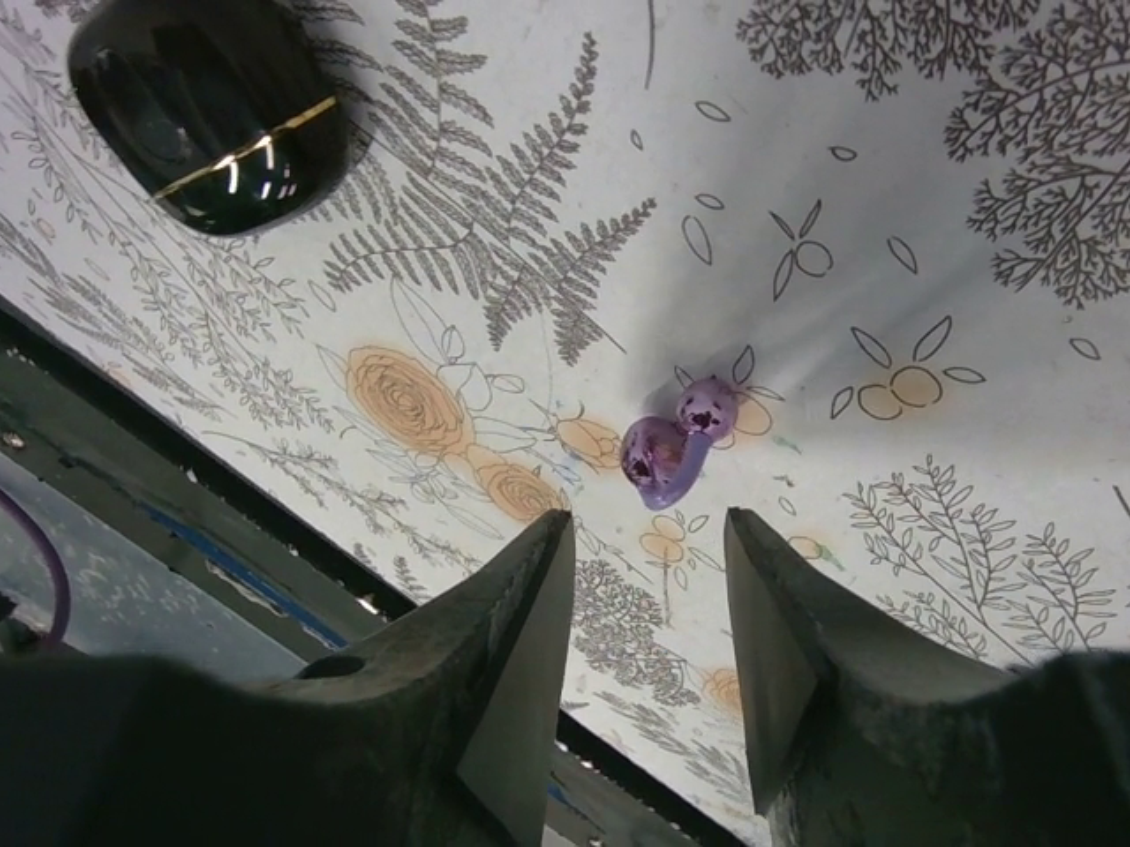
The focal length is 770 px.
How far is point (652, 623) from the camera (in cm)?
24.2
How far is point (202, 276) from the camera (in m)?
0.207
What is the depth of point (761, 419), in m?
0.162
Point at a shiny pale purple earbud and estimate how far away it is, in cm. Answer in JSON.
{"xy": [664, 445], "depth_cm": 16.3}
